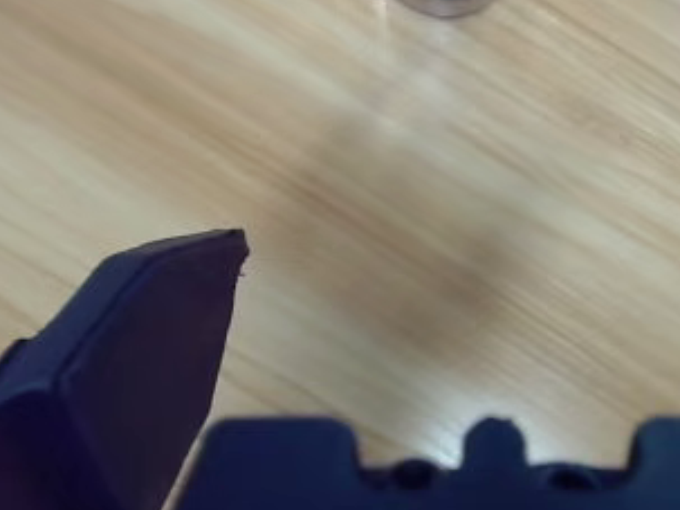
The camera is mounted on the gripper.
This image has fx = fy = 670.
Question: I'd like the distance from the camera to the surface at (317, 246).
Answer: 310mm.

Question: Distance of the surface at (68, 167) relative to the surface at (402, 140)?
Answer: 146mm.

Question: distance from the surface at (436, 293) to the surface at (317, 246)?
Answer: 57mm.

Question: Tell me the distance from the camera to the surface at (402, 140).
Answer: 316mm.

